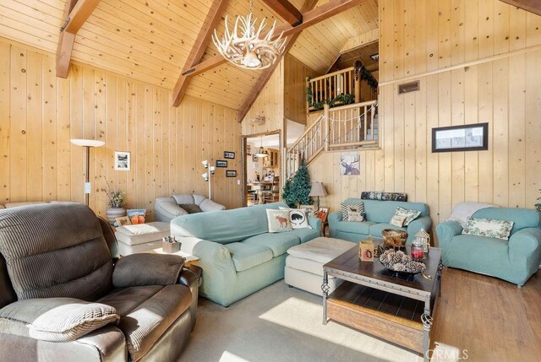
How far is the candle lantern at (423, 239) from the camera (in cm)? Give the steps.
Opposite edges: (417, 232), (429, 250)
True span ≈ 21.0 cm
Span in pixels = √((429 - 417)² + (250 - 232)²) = 22 px
Focal length ≈ 260 px
Distance = focal length · true span / span in pixels = 260 · 21.0 / 22 = 248.2 cm
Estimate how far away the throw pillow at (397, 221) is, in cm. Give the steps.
Opposite edges: (391, 218), (404, 222)
True span ≈ 22.4 cm
Span in pixels = √((404 - 391)² + (222 - 218)²) = 14 px
Distance = focal length · true span / span in pixels = 260 · 22.4 / 14 = 416.0 cm
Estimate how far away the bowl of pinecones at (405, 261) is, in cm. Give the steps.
Opposite edges: (378, 257), (425, 266)
True span ≈ 36.9 cm
Span in pixels = √((425 - 378)² + (266 - 257)²) = 48 px
Distance = focal length · true span / span in pixels = 260 · 36.9 / 48 = 199.9 cm
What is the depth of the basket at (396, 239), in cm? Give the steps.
Opposite edges: (381, 235), (407, 235)
True span ≈ 24.4 cm
Span in pixels = 407 - 381 = 26 px
Distance = focal length · true span / span in pixels = 260 · 24.4 / 26 = 244.0 cm
